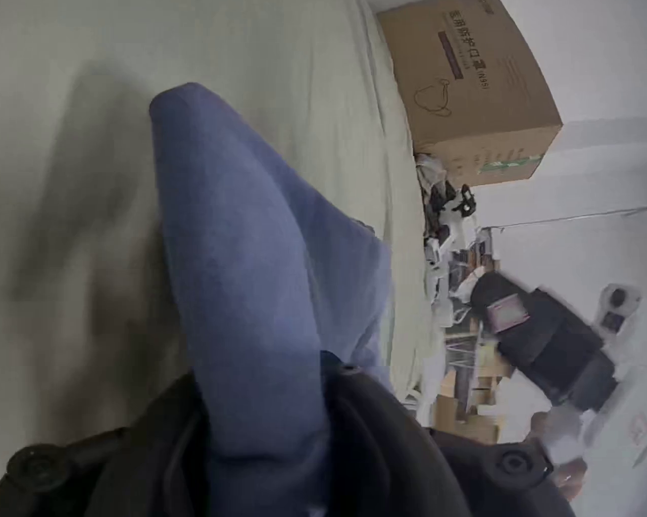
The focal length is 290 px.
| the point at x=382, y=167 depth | 374 millimetres. |
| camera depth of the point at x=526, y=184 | 2512 millimetres. |
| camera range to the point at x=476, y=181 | 1082 millimetres. |
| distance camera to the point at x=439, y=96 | 748 millimetres. |
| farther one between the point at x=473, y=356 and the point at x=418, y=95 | The point at x=473, y=356. |
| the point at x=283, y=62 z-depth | 163 millimetres. |
